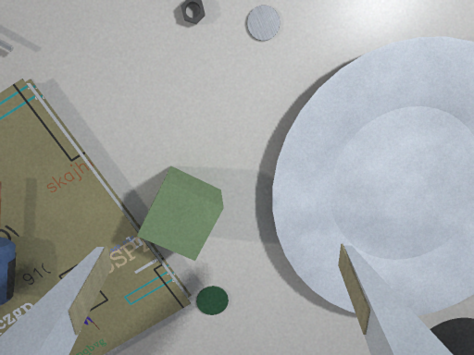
lens-to-cube near x=182, y=214 distance (cm): 21
hand lateral shift for the plate near x=385, y=175 (cm; positive means left): -11
claw alignment to the coin near x=212, y=300 (cm; use signs: + is left and down): [1, 9]
distance from camera to the coin near x=263, y=22 (cm): 22
gripper advance to level with the coin near x=212, y=300 (cm): 7
